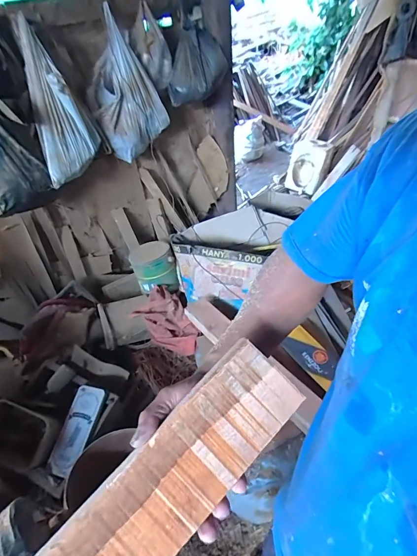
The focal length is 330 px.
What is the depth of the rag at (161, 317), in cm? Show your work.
Endpoints: (148, 295), (194, 354)
Real size ≈ 28.5 cm
Size in the image = √((194 - 148)² + (354 - 295)²) = 75 px
Depth = focal length · real size / size in the image = 330 · 28.5 / 75 = 125.4 cm
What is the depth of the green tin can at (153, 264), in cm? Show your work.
Endpoints: (156, 240), (173, 291)
Real size ≈ 22.4 cm
Size in the image = √((173 - 156)² + (291 - 240)²) = 54 px
Depth = focal length · real size / size in the image = 330 · 22.4 / 54 = 136.9 cm
